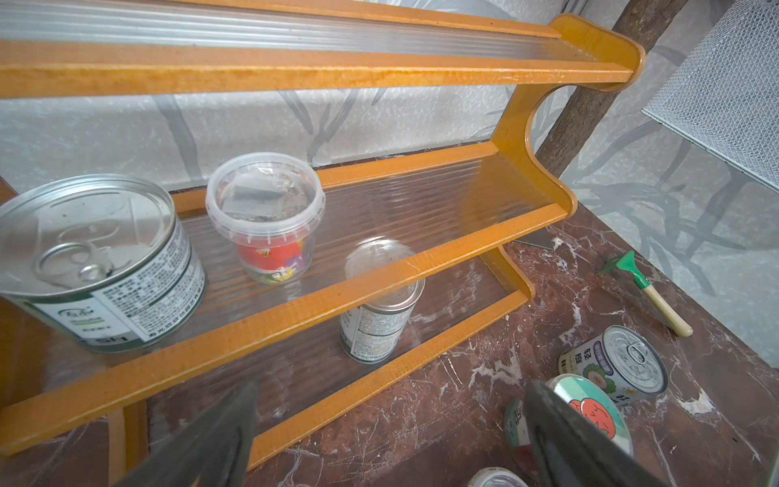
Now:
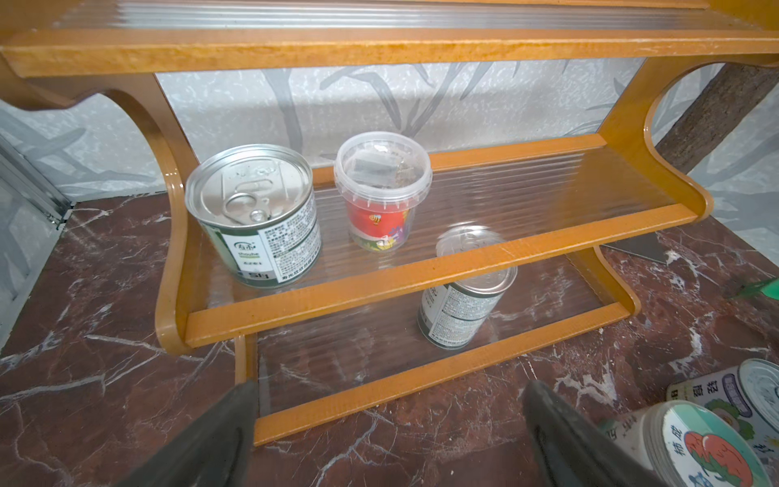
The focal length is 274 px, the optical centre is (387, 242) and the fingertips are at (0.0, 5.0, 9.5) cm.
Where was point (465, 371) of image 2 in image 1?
[389, 383]
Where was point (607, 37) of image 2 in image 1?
[472, 66]
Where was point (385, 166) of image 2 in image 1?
[271, 193]
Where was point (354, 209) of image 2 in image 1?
[235, 245]
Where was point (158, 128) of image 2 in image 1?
out of view
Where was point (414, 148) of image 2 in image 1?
[304, 170]
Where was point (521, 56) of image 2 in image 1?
[392, 83]
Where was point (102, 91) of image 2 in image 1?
out of view
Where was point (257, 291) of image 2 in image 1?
[117, 356]
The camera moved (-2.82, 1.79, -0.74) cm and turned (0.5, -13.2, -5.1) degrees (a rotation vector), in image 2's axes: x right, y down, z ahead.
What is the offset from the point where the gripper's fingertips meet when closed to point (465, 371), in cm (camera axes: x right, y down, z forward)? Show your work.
Match in image 1: (389, 383)
Lens distortion: small
With the camera's turn undone = (389, 383) rotated by (-0.5, 13.2, 5.1) degrees = (440, 392)
Parallax in x = 440 − 465 = -25 px
Pixels from centre = 440 − 387 = 53 px
Depth = (focal length × move right − pixels from centre × move ahead) ÷ parallax = (274 × (-2.82) − 53 × (-0.74)) ÷ (-25) = (-772.68 − (-39.22)) ÷ (-25) = -733.46 ÷ (-25) = 29.3 cm
Right of the camera ≈ 8.3 cm
Down from the camera ≈ 13.1 cm
Offset = (right, down, depth) − fingertips = (8.3, 13.1, 29.3) − (0.0, 5.0, 9.5) = (8.3, 8.1, 19.8) cm
Between the fingers? no
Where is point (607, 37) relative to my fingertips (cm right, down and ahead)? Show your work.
Match in image 1: (472, 66)
Lens distortion: small
With the camera's turn undone = (472, 66) rotated by (-0.5, 13.2, 5.1) degrees = (565, 62)
Parallax in x = 565 − 607 = -42 px
Pixels from centre = 565 − 387 = 178 px
Depth = (focal length × move right − pixels from centre × move ahead) ÷ parallax = (274 × (-2.82) − 178 × (-0.74)) ÷ (-42) = (-772.68 − (-131.72)) ÷ (-42) = -640.96 ÷ (-42) = 15.3 cm
Right of the camera ≈ 12.3 cm
Down from the camera ≈ -10.7 cm
Offset = (right, down, depth) − fingertips = (12.3, -10.7, 15.3) − (0.0, 5.0, 9.5) = (12.3, -15.7, 5.8) cm
Between the fingers? no
